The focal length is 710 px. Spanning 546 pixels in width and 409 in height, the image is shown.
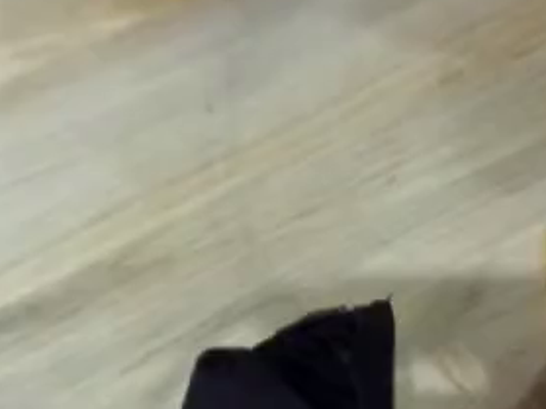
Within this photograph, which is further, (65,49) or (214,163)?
(65,49)

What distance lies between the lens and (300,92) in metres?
0.305

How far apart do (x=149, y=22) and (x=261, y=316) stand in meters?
0.138

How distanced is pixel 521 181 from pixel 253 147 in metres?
0.111

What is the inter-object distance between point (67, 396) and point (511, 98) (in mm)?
215

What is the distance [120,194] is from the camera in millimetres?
313

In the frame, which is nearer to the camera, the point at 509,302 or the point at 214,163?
the point at 509,302

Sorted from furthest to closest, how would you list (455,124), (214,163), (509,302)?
(214,163)
(455,124)
(509,302)

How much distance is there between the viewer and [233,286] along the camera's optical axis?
29.1cm

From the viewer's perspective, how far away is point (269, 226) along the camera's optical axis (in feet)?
0.965

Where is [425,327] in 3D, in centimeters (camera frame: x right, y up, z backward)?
(5.9, -4.8, -26.9)

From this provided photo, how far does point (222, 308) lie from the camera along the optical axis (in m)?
0.290

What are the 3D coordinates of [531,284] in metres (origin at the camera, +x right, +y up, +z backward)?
(0.100, -0.031, -0.263)

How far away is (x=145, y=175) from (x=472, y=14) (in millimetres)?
152

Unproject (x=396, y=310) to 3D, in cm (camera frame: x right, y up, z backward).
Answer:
(4.8, -4.1, -27.3)

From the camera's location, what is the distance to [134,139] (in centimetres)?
31.7

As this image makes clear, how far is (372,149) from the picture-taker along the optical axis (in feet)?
0.957

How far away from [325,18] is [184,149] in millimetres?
81

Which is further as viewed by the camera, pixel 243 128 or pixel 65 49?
pixel 65 49

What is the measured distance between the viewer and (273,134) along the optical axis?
0.996ft

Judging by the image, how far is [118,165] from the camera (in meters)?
0.316

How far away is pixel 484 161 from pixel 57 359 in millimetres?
189

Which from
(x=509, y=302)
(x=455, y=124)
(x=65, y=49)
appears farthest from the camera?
(x=65, y=49)
